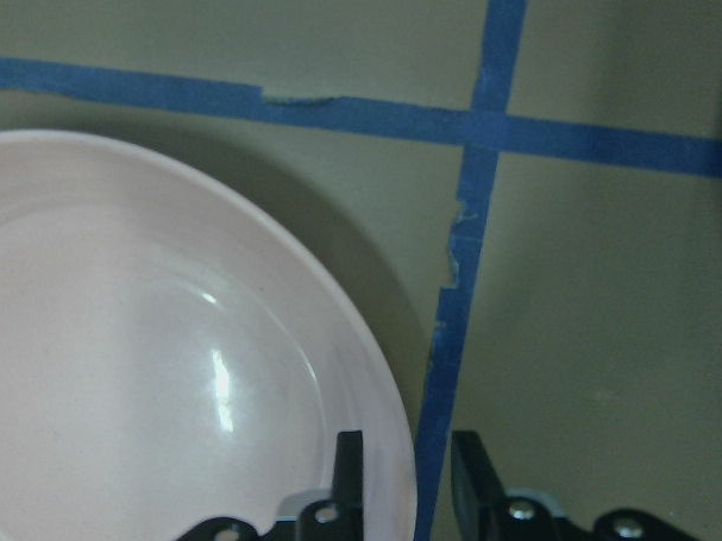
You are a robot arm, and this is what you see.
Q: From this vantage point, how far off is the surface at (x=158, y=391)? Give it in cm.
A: 18.5cm
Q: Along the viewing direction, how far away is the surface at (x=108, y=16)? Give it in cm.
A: 15.6cm
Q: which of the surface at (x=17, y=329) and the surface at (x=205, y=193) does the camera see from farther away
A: The surface at (x=17, y=329)
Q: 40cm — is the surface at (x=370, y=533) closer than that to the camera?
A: Yes
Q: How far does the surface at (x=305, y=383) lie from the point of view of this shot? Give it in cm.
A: 17.8cm
